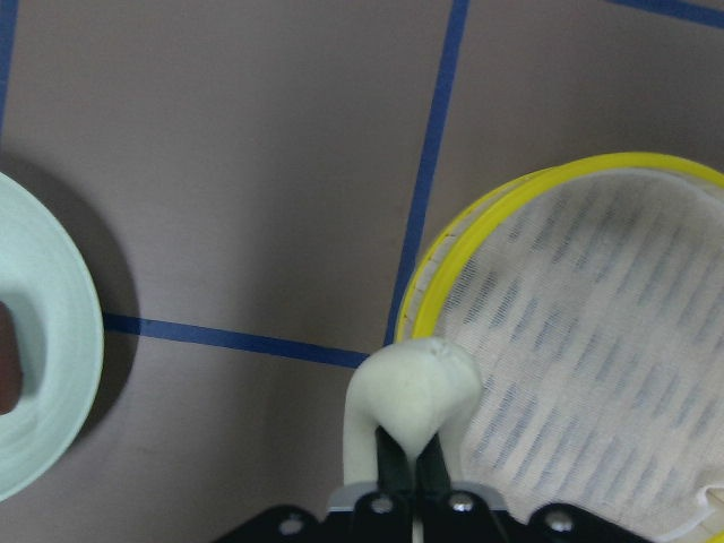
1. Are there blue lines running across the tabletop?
Yes, there are.
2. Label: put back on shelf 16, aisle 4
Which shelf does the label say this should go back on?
Shelf 16
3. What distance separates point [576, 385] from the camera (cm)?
29.0 cm
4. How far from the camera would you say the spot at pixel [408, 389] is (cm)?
15.6 cm
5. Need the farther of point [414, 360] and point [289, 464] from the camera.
Point [289, 464]
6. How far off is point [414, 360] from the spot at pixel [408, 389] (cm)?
1.0 cm
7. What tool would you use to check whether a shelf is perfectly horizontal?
A spirit level
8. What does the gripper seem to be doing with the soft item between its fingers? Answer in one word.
Holding
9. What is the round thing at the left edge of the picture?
It is a pale plate.
